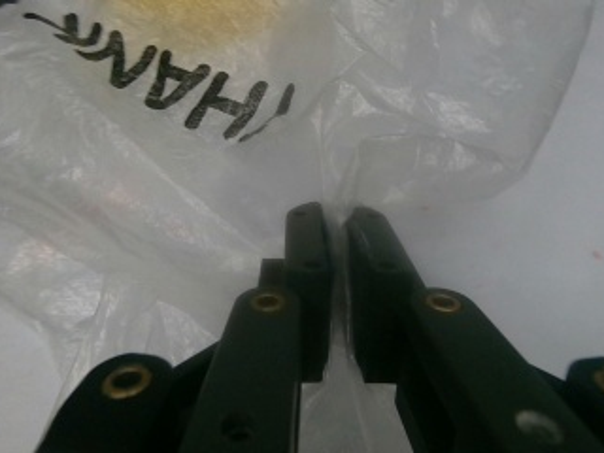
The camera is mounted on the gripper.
pixel <193, 257> depth estimate - 13 cm
pixel <518, 336> depth - 12 cm
pixel <261, 357> depth value - 6 cm
